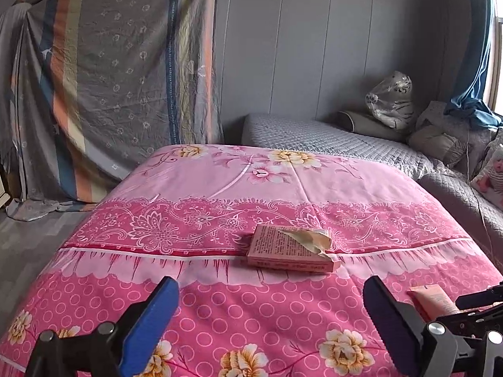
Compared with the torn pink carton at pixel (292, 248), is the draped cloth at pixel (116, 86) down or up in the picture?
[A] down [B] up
B

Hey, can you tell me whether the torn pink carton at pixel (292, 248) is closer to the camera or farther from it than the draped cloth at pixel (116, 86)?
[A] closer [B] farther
A

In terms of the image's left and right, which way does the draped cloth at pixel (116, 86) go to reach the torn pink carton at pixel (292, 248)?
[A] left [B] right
B

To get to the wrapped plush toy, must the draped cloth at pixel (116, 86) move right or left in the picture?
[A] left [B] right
B

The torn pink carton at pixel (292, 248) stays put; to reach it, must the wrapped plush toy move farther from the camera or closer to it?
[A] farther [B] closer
B

